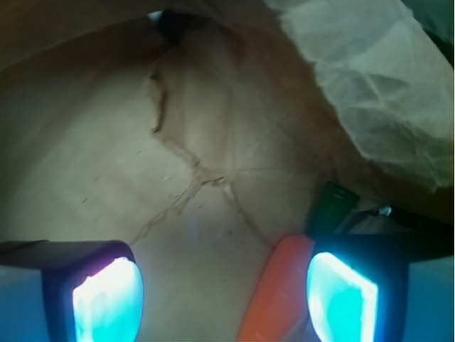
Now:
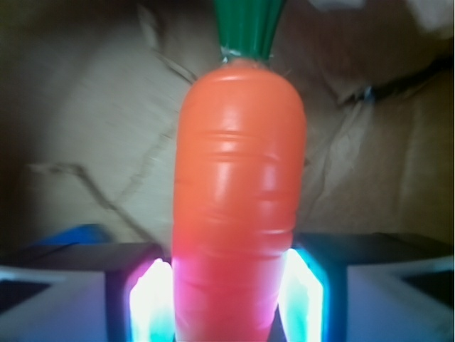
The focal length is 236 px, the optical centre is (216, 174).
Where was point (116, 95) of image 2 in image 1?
[88, 155]
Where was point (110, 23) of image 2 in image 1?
[91, 61]
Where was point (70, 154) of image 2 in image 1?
[21, 221]
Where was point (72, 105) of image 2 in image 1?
[27, 158]
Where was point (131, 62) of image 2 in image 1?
[112, 115]
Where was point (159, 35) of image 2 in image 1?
[154, 90]
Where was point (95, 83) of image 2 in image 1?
[62, 133]
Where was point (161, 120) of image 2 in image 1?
[144, 194]
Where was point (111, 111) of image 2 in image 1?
[79, 174]
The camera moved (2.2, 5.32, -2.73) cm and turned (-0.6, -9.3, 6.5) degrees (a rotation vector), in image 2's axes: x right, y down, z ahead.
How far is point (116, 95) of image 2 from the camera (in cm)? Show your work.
Same point in image 1: (88, 155)
Lens distortion: small
With the camera's turn undone = (88, 155) rotated by (0.6, 9.3, -6.5) degrees = (132, 165)
Parallax in y = 165 - 95 = 70 px
Pixels from centre = 165 - 174 = -9 px
Depth = (focal length * move down - pixels from centre * move ahead) / parallax = (236 * 5.32 - (-9) * (-2.73)) / 70 = (1255.52 - 24.57) / 70 = 1230.95 / 70 = 17.6 cm
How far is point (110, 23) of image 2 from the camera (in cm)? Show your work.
Same point in image 1: (91, 61)
Lens distortion: too large to triangulate
Depth ~ 16.5 cm
